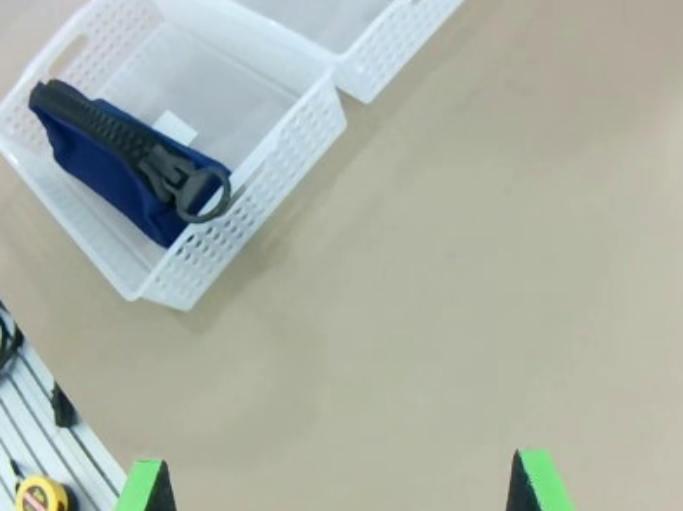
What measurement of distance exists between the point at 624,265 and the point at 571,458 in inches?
5.08

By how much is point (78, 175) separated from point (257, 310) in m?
0.225

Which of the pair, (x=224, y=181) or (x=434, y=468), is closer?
(x=434, y=468)

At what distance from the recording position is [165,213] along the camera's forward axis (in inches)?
17.47

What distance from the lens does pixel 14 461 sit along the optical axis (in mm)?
634

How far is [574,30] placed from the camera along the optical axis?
18.02 inches

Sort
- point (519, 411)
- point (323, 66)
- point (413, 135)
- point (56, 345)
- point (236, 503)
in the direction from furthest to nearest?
point (56, 345), point (413, 135), point (323, 66), point (236, 503), point (519, 411)

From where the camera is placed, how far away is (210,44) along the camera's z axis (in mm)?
566

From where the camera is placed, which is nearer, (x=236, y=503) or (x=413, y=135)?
(x=236, y=503)

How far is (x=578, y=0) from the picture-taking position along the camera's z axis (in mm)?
467

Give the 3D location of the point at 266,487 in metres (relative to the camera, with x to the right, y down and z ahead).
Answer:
(-0.051, 0.156, 0.403)

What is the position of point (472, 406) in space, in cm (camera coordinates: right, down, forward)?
(8.2, 9.4, 38.2)

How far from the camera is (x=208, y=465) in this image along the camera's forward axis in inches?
16.55

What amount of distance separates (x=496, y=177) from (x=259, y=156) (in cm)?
16.5

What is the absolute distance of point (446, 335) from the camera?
40.4cm

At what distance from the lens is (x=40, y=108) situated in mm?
491

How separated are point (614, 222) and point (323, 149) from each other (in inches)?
8.69

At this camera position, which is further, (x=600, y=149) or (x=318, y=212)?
(x=318, y=212)

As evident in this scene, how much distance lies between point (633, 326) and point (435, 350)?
0.130 meters

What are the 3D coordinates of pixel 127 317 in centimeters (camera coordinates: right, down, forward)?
(-17.2, 4.9, 48.6)

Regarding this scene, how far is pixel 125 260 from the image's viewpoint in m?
0.463

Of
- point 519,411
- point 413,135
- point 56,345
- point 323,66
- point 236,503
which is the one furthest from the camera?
point 56,345

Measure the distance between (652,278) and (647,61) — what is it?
175 millimetres
